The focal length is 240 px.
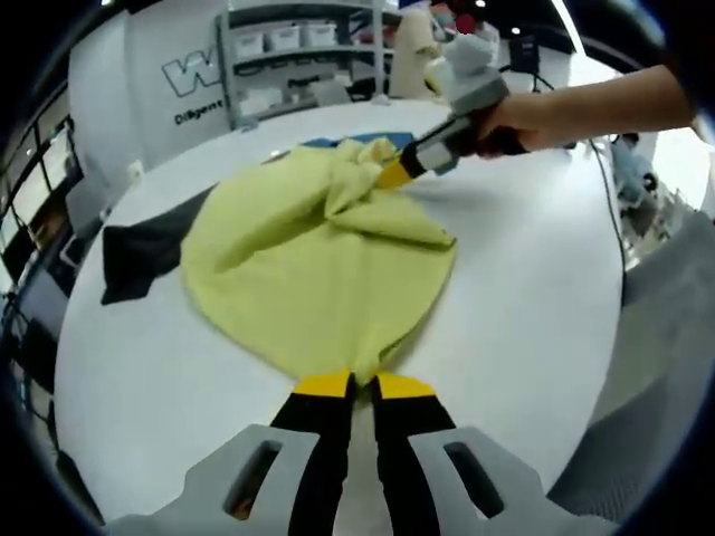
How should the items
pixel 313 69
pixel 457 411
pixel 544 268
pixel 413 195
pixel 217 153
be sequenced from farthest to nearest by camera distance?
pixel 313 69
pixel 217 153
pixel 413 195
pixel 544 268
pixel 457 411

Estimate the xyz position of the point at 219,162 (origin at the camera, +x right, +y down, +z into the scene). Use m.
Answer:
(-0.336, -0.248, 0.442)

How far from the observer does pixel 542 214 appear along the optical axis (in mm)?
244

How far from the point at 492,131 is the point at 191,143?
8.909 ft

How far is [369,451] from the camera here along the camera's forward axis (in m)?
0.095

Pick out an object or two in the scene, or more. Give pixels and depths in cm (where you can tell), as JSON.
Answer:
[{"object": "dark cloth", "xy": [140, 251]}, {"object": "white table", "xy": [524, 302], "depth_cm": 15.5}, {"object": "yellow garment", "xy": [313, 268], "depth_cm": 17.9}]

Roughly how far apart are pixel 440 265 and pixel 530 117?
6.49 inches

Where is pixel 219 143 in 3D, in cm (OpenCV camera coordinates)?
(-49.1, -42.8, 62.2)

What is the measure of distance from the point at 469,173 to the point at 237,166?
16.61 inches

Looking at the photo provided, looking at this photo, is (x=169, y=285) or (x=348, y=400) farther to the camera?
(x=169, y=285)

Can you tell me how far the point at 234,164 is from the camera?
0.406 m

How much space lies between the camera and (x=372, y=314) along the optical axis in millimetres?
148

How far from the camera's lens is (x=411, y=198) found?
25.8 cm

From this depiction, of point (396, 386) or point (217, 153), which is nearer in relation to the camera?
point (396, 386)

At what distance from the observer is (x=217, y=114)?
1739 mm

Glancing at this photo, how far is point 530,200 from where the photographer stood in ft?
0.886

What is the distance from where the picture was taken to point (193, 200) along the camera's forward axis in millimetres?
285

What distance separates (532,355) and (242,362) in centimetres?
19.4
